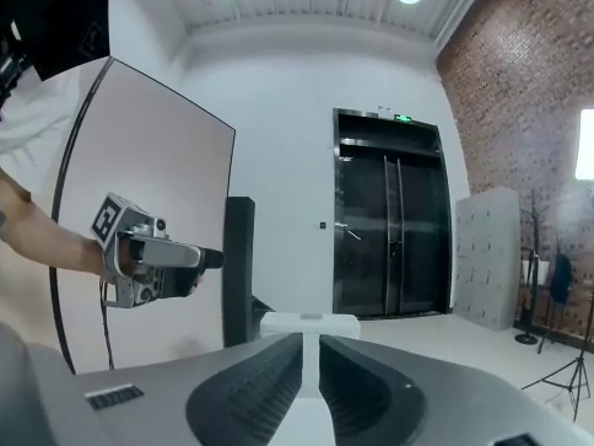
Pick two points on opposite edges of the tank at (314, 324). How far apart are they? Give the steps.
Actual size: about 35.7 cm
Opposite edges: (260, 322), (360, 326)
Apparent size = sqrt((360 - 260)^2 + (326 - 322)^2) = 100 px
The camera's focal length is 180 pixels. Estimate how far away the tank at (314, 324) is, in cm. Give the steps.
Depth = focal length * actual size / apparent size = 180 * 35.7 / 100 = 64.3 cm
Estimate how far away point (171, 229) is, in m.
0.810
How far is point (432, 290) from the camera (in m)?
2.708
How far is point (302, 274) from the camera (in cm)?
252.2
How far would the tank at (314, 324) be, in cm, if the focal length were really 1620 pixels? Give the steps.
Depth = focal length * actual size / apparent size = 1620 * 35.7 / 100 = 578.3 cm
